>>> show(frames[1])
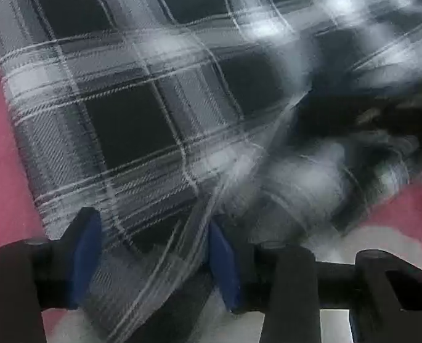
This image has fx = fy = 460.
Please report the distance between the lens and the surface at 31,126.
6.4 inches

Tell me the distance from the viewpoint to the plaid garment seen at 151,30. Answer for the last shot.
7.8 inches

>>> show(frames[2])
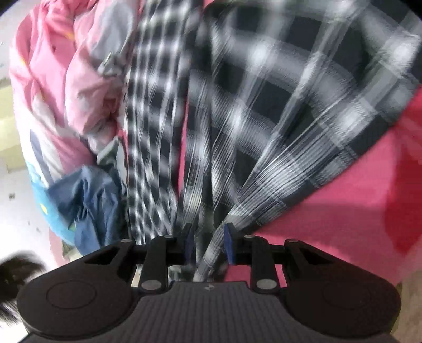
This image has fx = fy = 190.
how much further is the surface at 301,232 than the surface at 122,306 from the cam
3.6 inches

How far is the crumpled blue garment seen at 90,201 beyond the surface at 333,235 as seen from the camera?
17.9 inches

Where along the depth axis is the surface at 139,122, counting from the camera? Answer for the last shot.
14.1 inches

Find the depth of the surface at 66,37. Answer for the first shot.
7.1 inches

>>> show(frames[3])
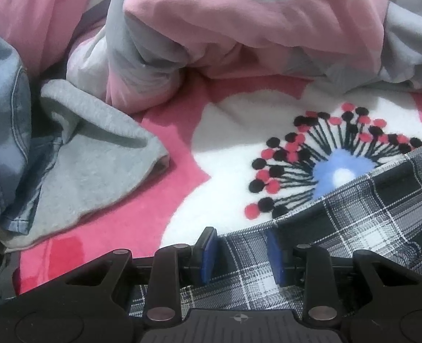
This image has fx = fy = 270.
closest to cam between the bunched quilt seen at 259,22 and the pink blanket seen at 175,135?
the bunched quilt

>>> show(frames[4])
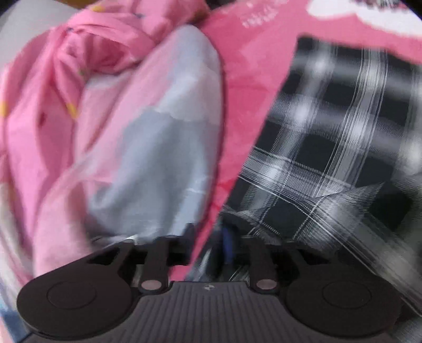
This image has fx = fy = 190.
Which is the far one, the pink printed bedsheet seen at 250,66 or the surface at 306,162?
the pink printed bedsheet seen at 250,66

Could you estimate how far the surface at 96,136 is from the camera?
12.0 inches

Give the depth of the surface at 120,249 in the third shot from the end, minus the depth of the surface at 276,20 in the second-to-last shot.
-2.0 inches

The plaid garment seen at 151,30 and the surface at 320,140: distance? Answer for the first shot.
3.7 inches

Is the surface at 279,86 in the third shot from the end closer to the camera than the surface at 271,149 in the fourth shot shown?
yes

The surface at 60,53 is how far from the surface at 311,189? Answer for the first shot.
4.8 inches

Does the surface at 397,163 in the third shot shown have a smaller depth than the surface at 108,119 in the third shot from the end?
yes

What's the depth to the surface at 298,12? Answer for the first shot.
9.5 inches

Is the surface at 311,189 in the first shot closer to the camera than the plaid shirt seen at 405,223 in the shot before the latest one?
no

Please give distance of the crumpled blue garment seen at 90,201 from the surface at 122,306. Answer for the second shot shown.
25.5 inches

